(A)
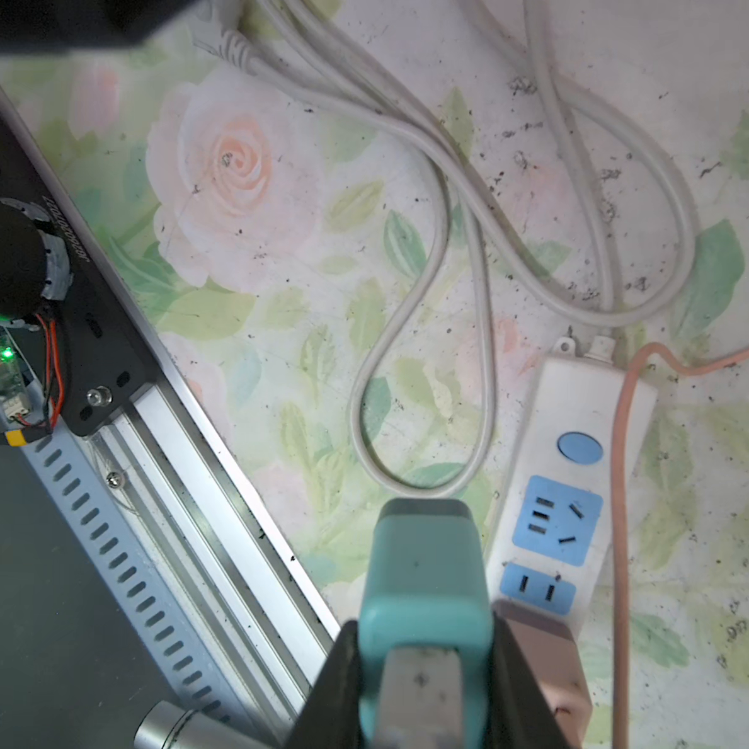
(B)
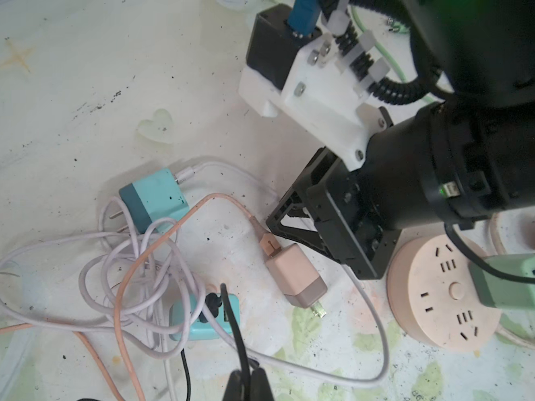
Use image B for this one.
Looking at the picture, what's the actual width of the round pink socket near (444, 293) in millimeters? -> 78
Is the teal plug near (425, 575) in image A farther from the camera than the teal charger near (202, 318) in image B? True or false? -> False.
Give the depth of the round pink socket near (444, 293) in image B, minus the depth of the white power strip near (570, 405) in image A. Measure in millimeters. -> 59
